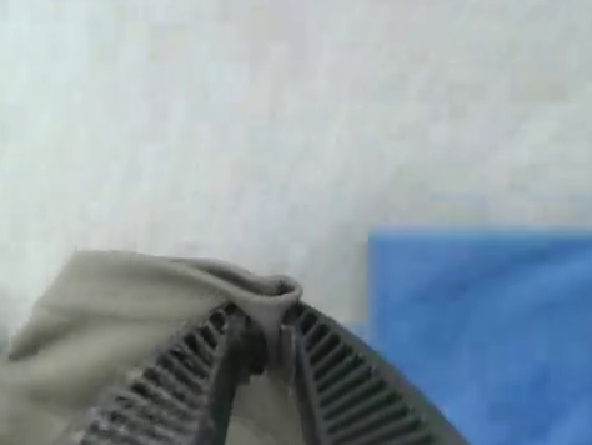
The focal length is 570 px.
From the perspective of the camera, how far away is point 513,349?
0.283 m

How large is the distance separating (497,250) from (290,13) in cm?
20.3

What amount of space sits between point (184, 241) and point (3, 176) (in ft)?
0.392

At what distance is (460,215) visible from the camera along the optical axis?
1.077 ft

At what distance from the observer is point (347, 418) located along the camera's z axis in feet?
0.307

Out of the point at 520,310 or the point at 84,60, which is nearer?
the point at 520,310

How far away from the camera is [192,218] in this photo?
0.334 m

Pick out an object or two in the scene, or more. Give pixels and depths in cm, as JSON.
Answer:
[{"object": "folded blue shirt", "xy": [533, 356], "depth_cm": 28.2}]

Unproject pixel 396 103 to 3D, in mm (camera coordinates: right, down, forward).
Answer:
(62, -74, 354)

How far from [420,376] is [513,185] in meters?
0.131

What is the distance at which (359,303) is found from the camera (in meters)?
0.314

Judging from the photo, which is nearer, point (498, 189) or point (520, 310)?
point (520, 310)

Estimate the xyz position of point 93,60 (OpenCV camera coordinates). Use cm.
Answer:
(-13.1, -10.4, 37.1)

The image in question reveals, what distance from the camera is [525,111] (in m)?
0.348

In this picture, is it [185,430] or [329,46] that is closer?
[185,430]

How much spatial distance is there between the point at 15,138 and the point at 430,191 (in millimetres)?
255

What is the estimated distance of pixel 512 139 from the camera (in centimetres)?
34.3

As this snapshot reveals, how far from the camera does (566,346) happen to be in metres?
0.285
